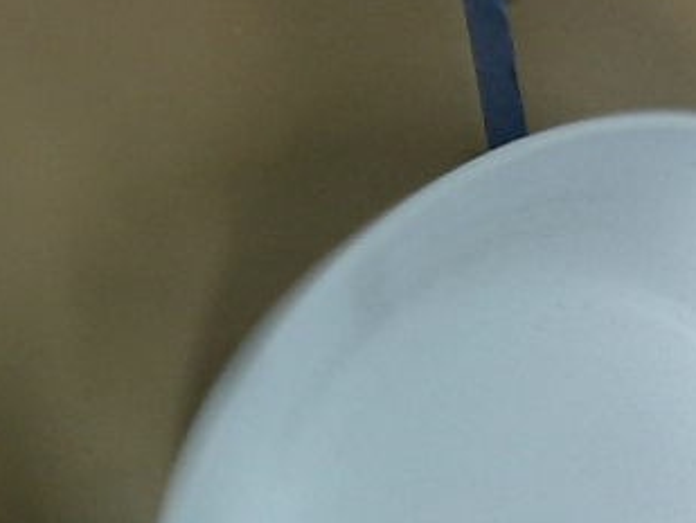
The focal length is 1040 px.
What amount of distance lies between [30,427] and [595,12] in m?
0.159

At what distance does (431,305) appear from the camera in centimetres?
23.9

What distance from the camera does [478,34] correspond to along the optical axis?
242mm

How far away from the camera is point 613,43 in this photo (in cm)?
25.2

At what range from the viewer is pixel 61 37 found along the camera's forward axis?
21.6 centimetres

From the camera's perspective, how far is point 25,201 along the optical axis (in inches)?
8.51

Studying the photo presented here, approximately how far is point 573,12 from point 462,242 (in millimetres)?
59

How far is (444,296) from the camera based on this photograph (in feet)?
0.788

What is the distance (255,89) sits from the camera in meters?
0.228

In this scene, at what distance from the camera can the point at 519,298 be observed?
0.247 metres

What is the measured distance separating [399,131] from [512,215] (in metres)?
0.031

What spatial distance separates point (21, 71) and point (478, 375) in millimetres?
122

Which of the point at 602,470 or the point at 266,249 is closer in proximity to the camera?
the point at 266,249

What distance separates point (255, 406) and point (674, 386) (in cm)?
10.5

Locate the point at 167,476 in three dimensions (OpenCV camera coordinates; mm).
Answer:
(-40, 48, 230)

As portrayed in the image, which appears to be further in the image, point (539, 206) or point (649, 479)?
point (649, 479)

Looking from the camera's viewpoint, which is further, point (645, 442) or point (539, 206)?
point (645, 442)

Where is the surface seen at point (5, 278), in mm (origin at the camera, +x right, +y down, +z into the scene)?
(-73, 3, 216)

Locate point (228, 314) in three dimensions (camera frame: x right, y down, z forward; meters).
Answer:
(-0.026, 0.012, 0.230)

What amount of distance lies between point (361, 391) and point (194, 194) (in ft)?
0.189

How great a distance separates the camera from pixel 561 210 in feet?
0.788
